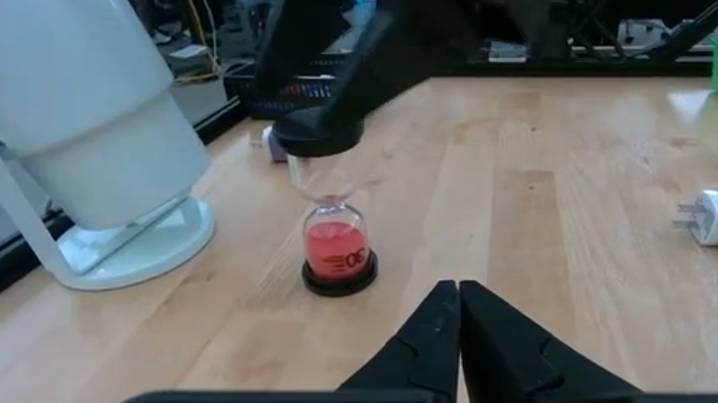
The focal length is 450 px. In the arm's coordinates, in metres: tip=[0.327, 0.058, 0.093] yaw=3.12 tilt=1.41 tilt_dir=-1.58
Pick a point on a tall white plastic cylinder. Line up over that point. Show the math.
Tall white plastic cylinder: pixel (69, 76)
Spot straight below the gripper: below the image
Gap right in the image ≈ -0.177 m
Gap up in the image ≈ 0.136 m
Image right, in the arm's axes = (cos(yaw), sin(yaw)) = (cos(3.12), sin(3.12)) = (-1.000, 0.022)
Image up, in the arm's axes = (-sin(yaw), cos(yaw)) = (-0.022, -1.000)
Move = gap right × image right + gap up × image up = -0.177 × (-1.000, 0.022) + 0.136 × (-0.022, -1.000) = (0.174, -0.140) m
New position = tip + move = (0.327, 0.058) + (0.174, -0.140) = (0.501, -0.082) m
Distance to move = √(0.174² + (-0.140)²) = 0.223 m
Lined up already (within 0.02 m)? 0.223 ≥ 0.02, so no
